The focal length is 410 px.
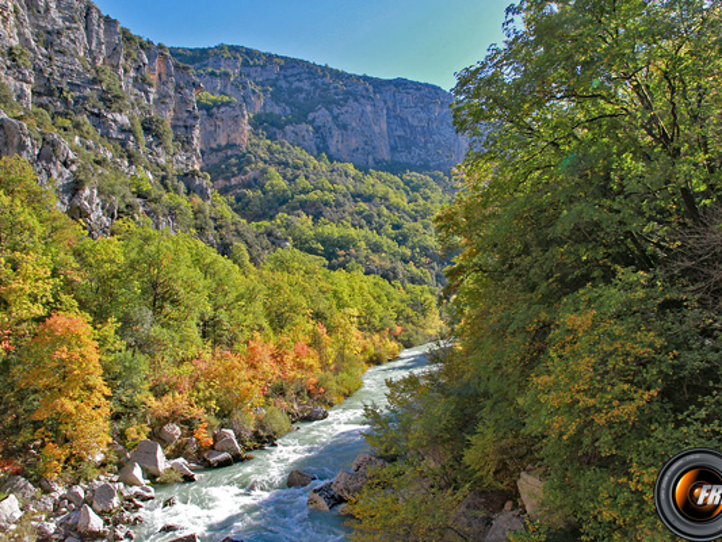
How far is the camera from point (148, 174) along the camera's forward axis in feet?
214

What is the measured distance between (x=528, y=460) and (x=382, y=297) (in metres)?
62.6

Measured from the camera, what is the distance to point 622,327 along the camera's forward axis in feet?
19.2

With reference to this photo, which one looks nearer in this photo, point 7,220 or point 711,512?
point 711,512

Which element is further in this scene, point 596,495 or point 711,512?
point 596,495

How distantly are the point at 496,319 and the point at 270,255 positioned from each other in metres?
67.2

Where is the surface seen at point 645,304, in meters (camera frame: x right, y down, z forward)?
(4.42, 0.52, 6.27)

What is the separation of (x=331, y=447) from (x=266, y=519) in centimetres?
723

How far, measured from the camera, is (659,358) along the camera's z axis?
579 cm

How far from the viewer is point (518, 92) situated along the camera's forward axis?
363 inches

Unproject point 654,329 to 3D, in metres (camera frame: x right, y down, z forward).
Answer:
(4.39, 0.88, 6.03)

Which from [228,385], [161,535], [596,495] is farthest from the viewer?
[228,385]

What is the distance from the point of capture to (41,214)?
22859mm

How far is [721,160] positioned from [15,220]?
24979 mm

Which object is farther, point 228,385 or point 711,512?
point 228,385

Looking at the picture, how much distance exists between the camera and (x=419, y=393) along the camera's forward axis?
49.7ft

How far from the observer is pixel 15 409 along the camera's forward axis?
15404 millimetres

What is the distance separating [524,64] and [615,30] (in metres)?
1.99

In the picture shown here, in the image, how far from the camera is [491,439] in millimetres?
10200

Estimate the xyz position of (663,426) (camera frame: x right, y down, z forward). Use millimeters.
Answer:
(4379, 2249, 5846)

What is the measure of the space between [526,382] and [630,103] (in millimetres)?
6111

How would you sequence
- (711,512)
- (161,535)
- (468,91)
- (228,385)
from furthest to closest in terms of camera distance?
(228,385) > (161,535) > (468,91) > (711,512)

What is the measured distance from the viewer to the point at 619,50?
6.83 meters
